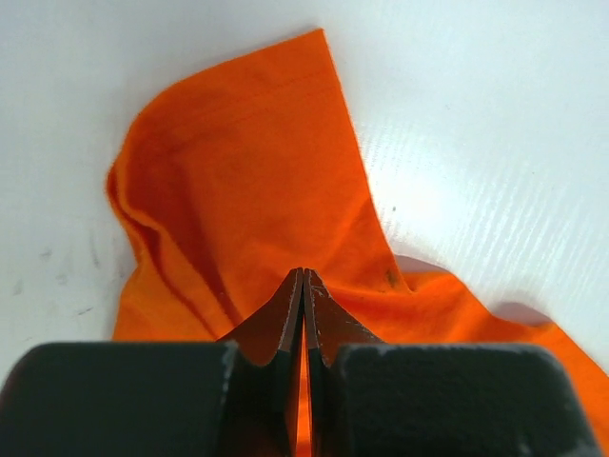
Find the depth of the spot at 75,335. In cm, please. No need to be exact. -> 18cm
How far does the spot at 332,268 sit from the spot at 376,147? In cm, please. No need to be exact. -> 6cm
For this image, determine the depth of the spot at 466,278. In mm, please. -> 187mm
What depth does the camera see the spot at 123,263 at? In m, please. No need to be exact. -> 0.17m
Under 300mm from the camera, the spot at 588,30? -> yes
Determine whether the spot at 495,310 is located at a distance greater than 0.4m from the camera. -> no
